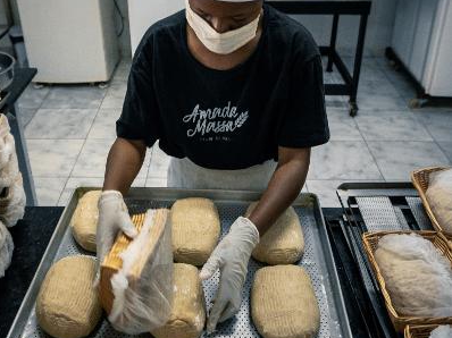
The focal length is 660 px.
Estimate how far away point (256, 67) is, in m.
1.360
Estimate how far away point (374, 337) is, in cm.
113.4
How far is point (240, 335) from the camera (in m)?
1.132
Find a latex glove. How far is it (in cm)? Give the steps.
Pixel: (229, 269)
Endpoints: (212, 331), (244, 217)
Size in pixels = √((244 - 212)² + (331 - 217)²) = 118 px
Physical size ≈ 21.1 cm
Distance from the camera = focal length × physical size / size in pixels = 660 × 21.1 / 118 = 118.0 cm
